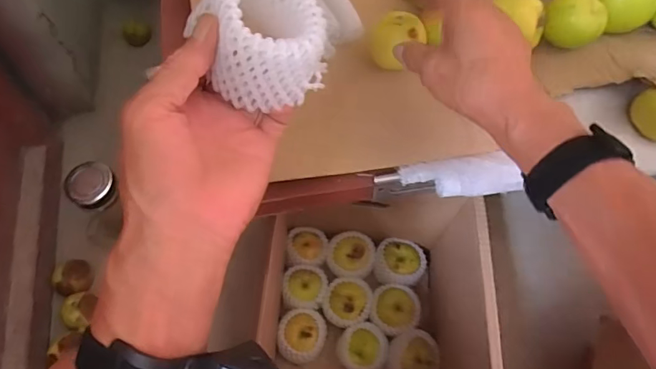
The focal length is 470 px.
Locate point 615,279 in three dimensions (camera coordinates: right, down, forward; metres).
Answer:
(0.162, 0.053, 0.284)

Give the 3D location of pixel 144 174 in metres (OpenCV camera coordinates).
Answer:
(-0.094, -0.005, 0.232)

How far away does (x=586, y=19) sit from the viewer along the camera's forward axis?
18.87 inches

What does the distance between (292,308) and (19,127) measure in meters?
0.565

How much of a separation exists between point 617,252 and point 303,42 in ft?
0.697

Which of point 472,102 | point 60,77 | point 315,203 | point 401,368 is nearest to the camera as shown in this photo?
point 472,102

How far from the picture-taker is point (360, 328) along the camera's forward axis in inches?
28.81

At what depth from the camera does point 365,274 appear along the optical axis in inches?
30.67

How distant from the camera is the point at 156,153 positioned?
23.4cm

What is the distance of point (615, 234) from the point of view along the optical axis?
28.2cm

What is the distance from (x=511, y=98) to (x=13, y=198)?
2.632 feet

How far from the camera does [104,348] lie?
23.6 cm

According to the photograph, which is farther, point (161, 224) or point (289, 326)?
point (289, 326)

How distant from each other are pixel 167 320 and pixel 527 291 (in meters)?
0.700

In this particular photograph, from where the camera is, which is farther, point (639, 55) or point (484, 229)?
point (484, 229)

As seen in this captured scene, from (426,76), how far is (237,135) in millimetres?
169

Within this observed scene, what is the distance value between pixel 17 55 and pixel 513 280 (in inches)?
36.73

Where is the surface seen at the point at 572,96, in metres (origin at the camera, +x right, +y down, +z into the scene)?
(0.248, -0.092, 0.498)

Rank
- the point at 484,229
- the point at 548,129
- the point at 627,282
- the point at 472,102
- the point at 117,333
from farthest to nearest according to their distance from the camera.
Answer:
the point at 484,229, the point at 472,102, the point at 548,129, the point at 627,282, the point at 117,333

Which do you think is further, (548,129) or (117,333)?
(548,129)

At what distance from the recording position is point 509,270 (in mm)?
822

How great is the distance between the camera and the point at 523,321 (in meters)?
0.797

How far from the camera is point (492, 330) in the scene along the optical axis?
1.836 feet
